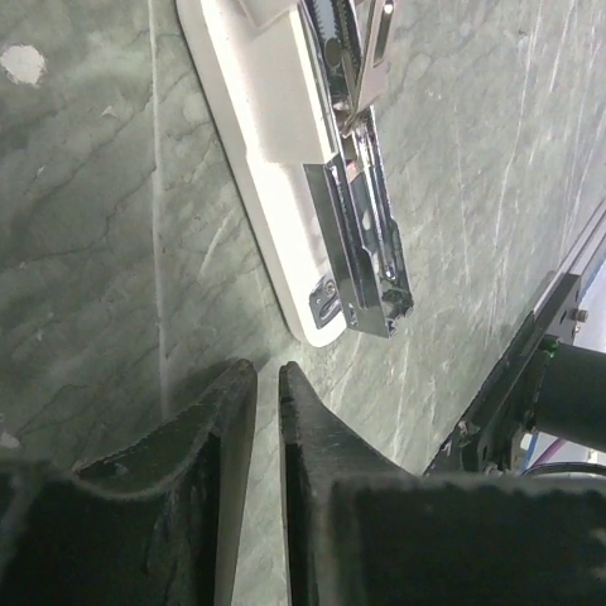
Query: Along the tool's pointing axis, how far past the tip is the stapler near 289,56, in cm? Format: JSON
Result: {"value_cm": 2.5}
